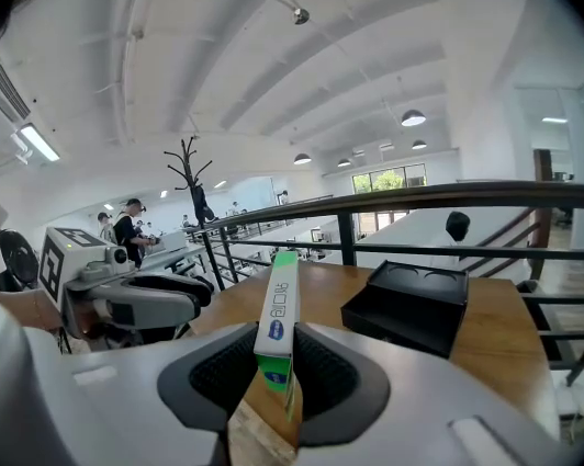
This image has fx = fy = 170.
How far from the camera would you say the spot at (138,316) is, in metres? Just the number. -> 0.10
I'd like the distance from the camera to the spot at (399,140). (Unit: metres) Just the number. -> 4.87
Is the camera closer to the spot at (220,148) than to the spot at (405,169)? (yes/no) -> Yes.
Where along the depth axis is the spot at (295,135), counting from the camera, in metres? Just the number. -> 5.35
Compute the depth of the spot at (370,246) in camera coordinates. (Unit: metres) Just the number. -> 0.72
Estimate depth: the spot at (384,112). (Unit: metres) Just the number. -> 4.08
